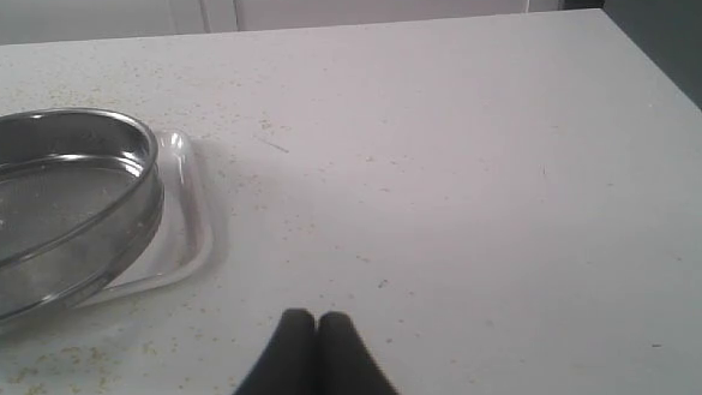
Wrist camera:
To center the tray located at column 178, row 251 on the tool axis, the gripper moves 0.09 metres to the left and 0.10 metres down.
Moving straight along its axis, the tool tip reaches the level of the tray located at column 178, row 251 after 0.25 metres.
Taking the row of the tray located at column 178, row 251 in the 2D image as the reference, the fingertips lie below it.
